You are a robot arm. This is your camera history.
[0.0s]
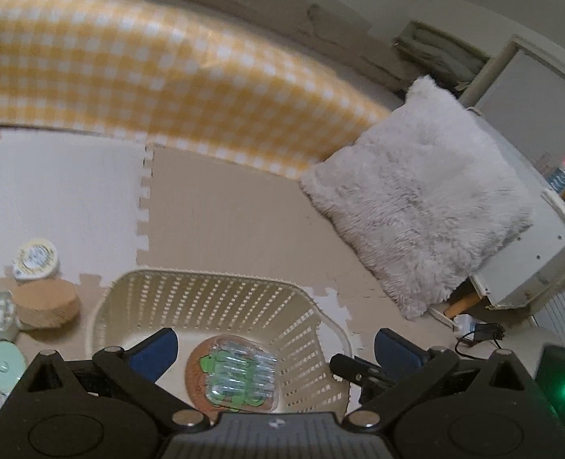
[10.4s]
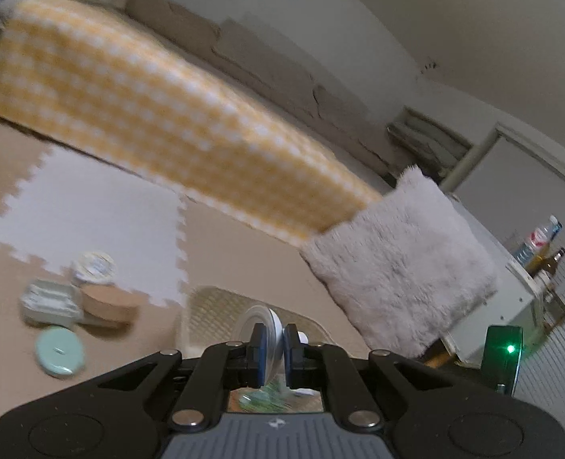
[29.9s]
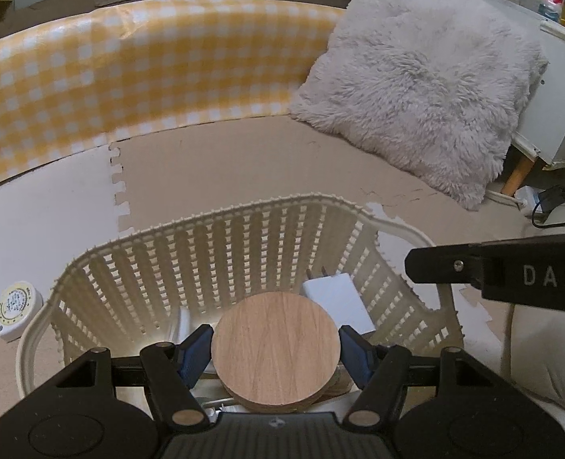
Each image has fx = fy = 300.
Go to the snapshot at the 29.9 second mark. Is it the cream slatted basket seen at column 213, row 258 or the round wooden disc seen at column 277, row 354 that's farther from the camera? the cream slatted basket
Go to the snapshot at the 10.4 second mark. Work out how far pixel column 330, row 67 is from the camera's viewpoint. 74.9 in
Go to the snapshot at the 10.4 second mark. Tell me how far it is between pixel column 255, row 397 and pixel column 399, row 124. 92.4 in
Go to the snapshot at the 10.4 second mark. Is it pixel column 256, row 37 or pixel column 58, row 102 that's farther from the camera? pixel column 256, row 37
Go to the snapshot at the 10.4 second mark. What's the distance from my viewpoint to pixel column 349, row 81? 78.7 in
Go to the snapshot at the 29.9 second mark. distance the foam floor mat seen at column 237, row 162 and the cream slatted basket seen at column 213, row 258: 9.3 in
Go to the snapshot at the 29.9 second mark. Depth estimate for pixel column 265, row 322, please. 5.6 in
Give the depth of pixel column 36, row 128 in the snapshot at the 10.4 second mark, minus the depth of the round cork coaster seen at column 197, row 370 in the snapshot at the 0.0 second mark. 5.4 in
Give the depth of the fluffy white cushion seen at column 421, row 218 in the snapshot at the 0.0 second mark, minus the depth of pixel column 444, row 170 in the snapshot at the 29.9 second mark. 3.1 in
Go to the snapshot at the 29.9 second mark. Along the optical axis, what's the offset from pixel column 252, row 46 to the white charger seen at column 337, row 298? -8.7 in
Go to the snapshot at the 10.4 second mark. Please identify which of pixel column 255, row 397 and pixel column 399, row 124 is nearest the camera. pixel column 255, row 397
